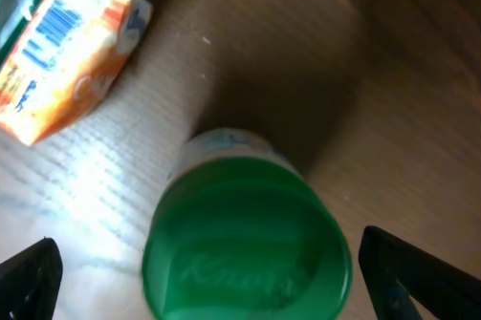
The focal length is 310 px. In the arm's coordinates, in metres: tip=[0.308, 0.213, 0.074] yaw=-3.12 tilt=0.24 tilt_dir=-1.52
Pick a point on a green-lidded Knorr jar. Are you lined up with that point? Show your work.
Green-lidded Knorr jar: pixel (248, 248)
Going straight down, the gripper lands at: (201, 260)
Offset right in the picture ≈ 0.014 m
Offset up in the picture ≈ 0.005 m
Picture right, in the arm's axes = (cos(yaw), sin(yaw)) = (cos(-3.12), sin(-3.12)) = (-1.000, -0.022)
Picture up, in the arm's axes = (-sin(yaw), cos(yaw)) = (0.022, -1.000)
Move = offset right × picture right + offset up × picture up = 0.014 × (-1.000, -0.022) + 0.005 × (0.022, -1.000) = (-0.014, -0.005) m
Target = tip + move = (0.308, 0.213) + (-0.014, -0.005) = (0.294, 0.208) m
Distance to move = √((-0.014)² + (-0.005)²) = 0.015 m
Lined up (within 0.02 m)? 0.015 < 0.02, so yes
